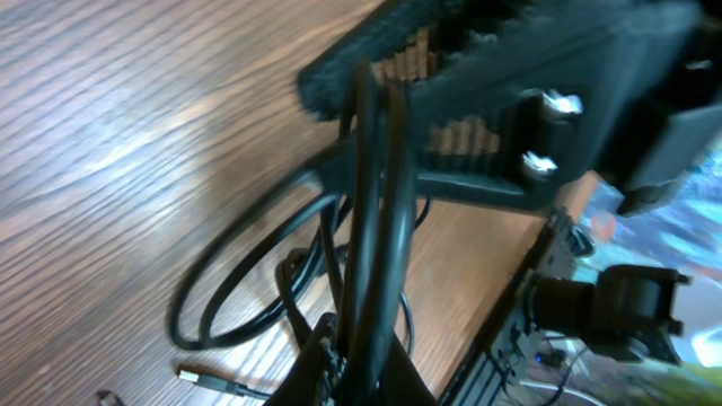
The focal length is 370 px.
Question: From the camera, how far is the spot at x=574, y=276? Measure in inches.
Answer: 19.8 inches

Question: From the camera, how far is the spot at x=247, y=291? Measure in inches.
Answer: 11.1 inches

Question: From the camera, how far is the spot at x=285, y=323? Measure in inches.
Answer: 11.7 inches

Question: From the camera, how far is the spot at x=95, y=123? Measure in inches.
Answer: 9.2 inches

Question: From the camera, how far is the spot at x=518, y=312? Measure in inches.
Answer: 16.6 inches

Question: From the camera, how far is the spot at x=19, y=165? Measure in inches.
Answer: 8.3 inches

